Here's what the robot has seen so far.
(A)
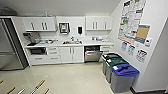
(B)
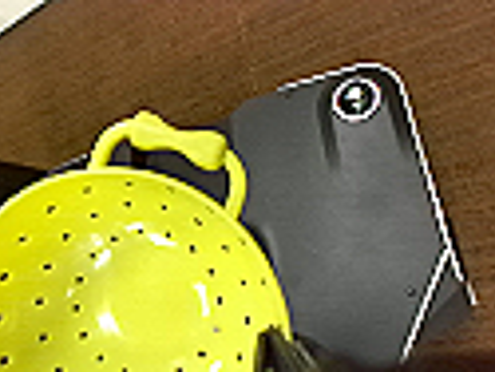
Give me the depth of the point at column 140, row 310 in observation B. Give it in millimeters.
143 mm
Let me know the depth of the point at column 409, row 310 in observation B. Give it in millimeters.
368 mm
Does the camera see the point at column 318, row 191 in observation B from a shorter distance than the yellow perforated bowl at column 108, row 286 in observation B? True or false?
false
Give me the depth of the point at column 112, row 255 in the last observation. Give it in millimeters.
147 mm
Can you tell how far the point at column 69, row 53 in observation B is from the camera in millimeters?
982 mm
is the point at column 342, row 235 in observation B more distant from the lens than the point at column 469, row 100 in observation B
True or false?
false
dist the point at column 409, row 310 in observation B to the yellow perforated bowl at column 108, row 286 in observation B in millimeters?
325 mm
